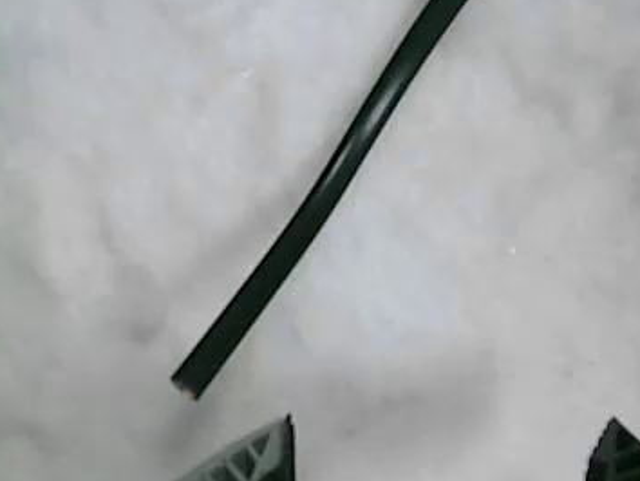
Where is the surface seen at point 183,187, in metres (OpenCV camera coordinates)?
(-0.022, -0.009, 0.133)

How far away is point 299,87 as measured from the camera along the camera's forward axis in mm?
129

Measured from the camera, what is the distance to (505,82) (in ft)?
0.410

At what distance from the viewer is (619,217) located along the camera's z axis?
0.411 feet

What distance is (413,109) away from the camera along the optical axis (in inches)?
5.01

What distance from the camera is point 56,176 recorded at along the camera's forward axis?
0.444ft

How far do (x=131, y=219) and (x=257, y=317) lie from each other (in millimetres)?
28

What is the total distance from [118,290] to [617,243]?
8.0 cm

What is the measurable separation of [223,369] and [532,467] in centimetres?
5.3

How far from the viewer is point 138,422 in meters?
0.138

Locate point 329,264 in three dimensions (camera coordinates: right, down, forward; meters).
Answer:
(0.002, 0.004, 0.131)

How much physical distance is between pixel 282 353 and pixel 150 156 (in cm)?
3.8

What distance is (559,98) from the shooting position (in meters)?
0.124

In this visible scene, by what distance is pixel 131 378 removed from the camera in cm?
13.8

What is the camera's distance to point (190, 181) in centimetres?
13.3

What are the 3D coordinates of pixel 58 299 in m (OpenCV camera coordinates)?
(-0.044, 0.010, 0.138)

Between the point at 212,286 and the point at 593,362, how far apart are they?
0.062m

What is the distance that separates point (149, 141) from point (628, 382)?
85mm
